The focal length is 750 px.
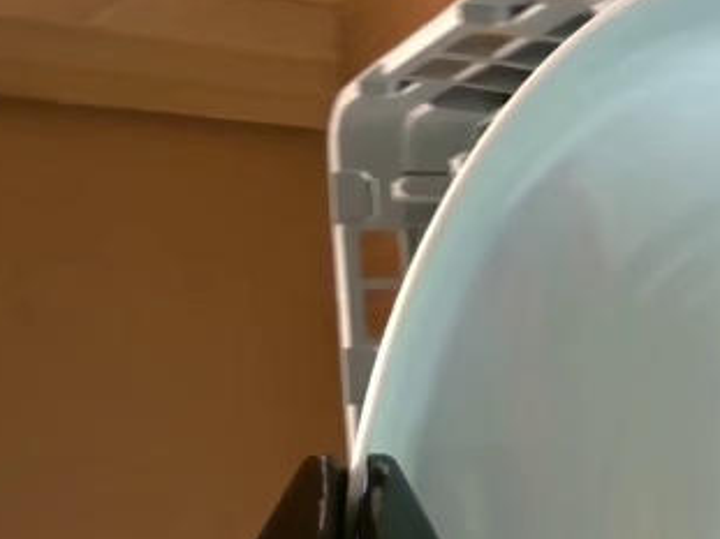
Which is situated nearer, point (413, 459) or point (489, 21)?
point (413, 459)

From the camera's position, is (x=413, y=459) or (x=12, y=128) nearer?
(x=413, y=459)

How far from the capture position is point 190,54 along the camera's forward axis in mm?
595

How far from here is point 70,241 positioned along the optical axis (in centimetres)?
56.2

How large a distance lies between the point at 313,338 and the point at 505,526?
0.504m

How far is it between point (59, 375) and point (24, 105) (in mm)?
209

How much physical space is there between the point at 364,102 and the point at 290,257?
25.5 centimetres

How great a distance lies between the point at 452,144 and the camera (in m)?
0.405

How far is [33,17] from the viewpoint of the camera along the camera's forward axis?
1.783ft

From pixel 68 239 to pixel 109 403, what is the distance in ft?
0.414

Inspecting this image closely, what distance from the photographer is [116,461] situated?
545 millimetres

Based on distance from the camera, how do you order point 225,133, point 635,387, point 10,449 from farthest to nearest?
point 225,133
point 10,449
point 635,387

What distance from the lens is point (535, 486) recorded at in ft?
0.376

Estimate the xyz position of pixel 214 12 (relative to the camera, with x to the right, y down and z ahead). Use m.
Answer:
(-0.117, -0.205, 0.588)

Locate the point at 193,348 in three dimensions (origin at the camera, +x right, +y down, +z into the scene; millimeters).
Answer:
(-128, 59, 578)

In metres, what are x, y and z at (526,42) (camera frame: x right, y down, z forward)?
(0.070, -0.095, 0.310)

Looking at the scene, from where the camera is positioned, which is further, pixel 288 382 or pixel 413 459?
pixel 288 382

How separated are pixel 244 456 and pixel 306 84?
0.307m

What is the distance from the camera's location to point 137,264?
0.575m

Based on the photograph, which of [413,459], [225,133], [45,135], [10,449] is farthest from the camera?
[225,133]

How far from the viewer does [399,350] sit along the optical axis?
98mm

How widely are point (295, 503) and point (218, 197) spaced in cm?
54.6

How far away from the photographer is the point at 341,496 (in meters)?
0.089
